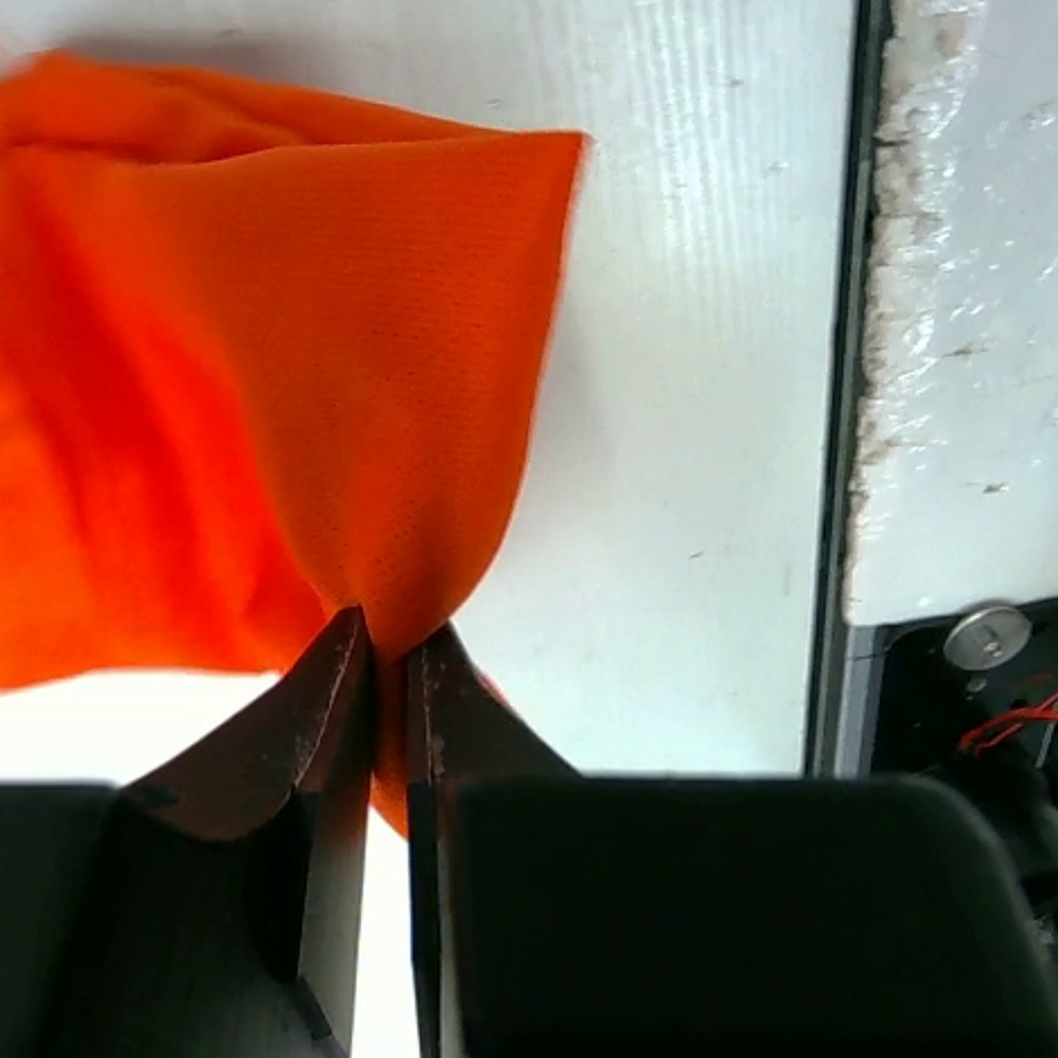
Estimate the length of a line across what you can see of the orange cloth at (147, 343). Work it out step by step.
True span ~ 17.7 cm
Edge pixels: (147, 68), (147, 664)
Span in pixels = 664 - 68 = 596 px
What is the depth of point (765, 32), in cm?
21.1
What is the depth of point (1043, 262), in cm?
24.4
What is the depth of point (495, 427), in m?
0.123
